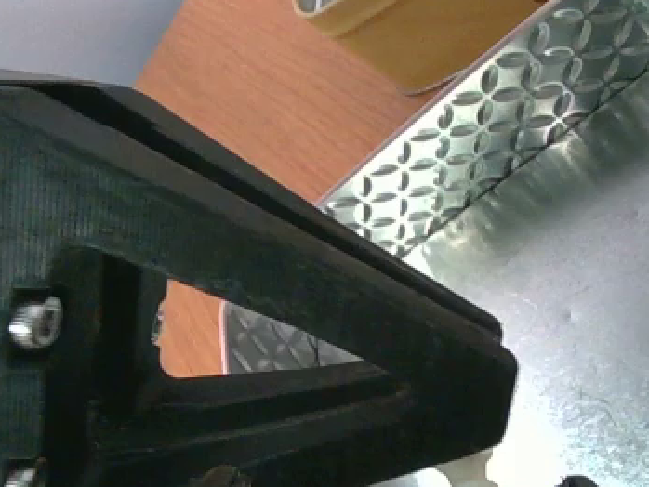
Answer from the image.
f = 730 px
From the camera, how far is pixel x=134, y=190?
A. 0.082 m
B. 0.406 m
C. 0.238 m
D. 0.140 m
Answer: A.
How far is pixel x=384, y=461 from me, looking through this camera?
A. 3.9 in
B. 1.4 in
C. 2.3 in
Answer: A.
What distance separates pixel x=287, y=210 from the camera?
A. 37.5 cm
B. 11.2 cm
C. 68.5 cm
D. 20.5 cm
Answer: B.
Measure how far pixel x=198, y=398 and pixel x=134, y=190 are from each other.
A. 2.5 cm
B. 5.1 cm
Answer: B.
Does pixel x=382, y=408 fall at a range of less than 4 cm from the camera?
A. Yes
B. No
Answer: B.
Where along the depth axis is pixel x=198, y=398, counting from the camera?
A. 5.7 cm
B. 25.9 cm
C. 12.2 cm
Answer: C.
